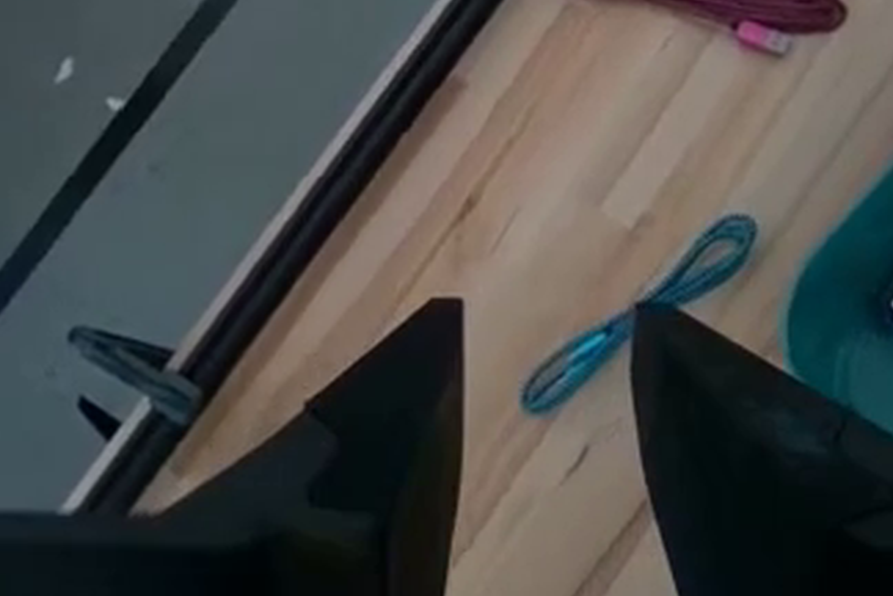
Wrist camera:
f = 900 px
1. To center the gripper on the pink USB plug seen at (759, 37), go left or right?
right
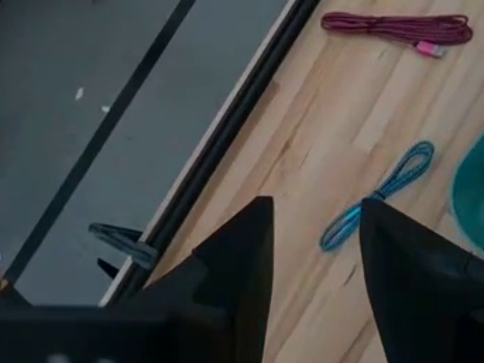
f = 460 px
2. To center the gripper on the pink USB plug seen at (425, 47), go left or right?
right
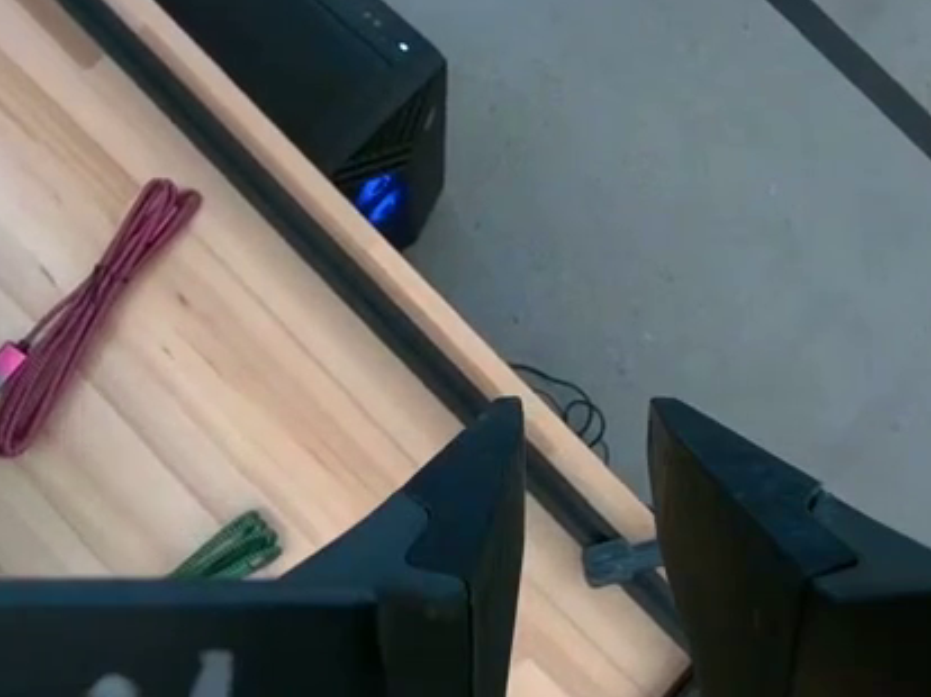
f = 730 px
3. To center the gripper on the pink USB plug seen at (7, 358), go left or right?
left
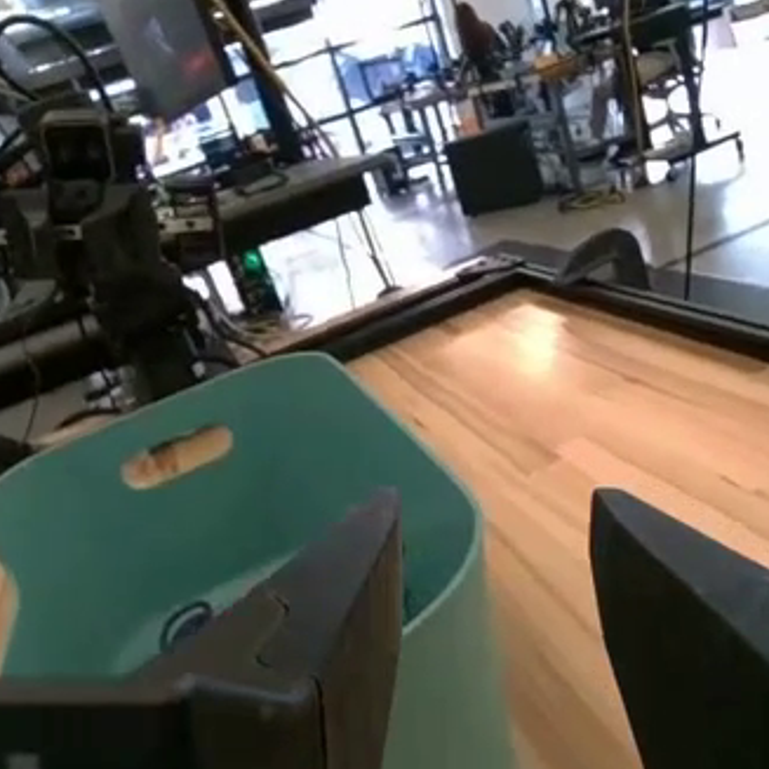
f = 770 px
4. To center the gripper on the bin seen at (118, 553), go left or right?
left
